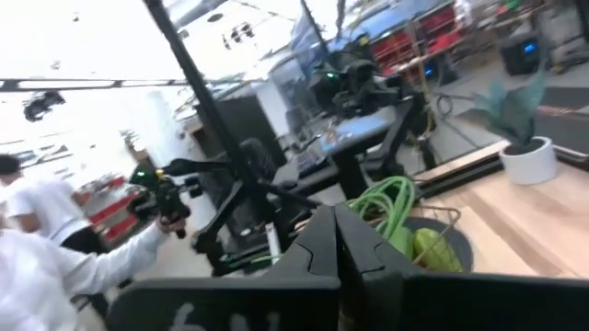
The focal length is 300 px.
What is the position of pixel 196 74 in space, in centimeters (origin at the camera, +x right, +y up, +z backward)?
(-27.9, 25.1, -81.3)

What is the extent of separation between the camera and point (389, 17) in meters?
4.440

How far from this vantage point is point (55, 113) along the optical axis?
3860 millimetres

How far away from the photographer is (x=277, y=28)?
4.460m

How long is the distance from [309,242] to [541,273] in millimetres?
545

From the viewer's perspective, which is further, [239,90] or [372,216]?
[239,90]

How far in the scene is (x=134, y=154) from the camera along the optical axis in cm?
432.1

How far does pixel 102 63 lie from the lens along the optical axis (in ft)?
13.308

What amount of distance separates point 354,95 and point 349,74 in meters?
0.057

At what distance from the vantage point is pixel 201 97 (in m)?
0.822

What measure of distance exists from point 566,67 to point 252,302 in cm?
515.5

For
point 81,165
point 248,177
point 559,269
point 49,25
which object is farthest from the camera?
point 81,165

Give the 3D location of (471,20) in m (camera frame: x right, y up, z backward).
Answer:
(2.637, 2.216, -4.469)

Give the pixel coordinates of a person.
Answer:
(38, 240)

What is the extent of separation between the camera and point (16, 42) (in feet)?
10.137

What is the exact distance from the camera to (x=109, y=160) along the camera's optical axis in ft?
13.654

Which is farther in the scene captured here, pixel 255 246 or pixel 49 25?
pixel 49 25

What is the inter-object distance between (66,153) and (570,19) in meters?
6.907
